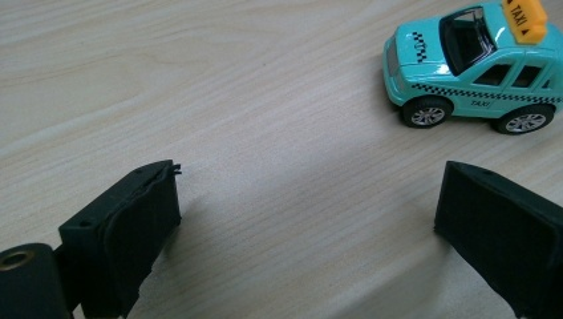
Operator: What's the distance to the spot at (201, 172) from the camera position? Report lengths in cm. Number only.
Robot: 11
Operator: Compute the depth of the spot at (324, 93) in camera coordinates. Report lengths in cm. Number only.
Robot: 12
Operator: What's the as-the-crow-flies distance from the spot at (201, 172) to the spot at (329, 184)? Report lengths in cm. Number only.
Robot: 5
Operator: how far away is the teal toy taxi at (473, 63) from the camera in this shot
Report lengths in cm. Number only.
Robot: 9
Operator: Give me the range from the camera to the spot at (401, 190). Report lengths in cm. Number only.
Robot: 10
